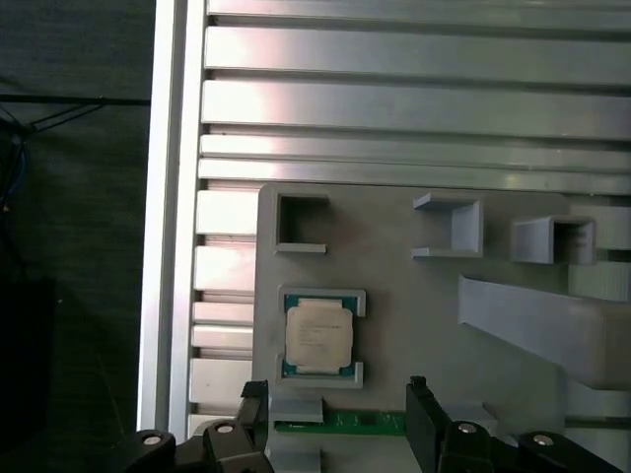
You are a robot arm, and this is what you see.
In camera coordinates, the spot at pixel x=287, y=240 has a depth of 263 millimetres.
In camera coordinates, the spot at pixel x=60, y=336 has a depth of 1110 millimetres.
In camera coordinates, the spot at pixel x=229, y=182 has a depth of 282 millimetres.
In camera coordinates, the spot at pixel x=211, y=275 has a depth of 277 millimetres.
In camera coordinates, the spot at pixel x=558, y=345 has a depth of 152 millimetres.
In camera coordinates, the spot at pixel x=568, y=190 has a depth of 276 millimetres.
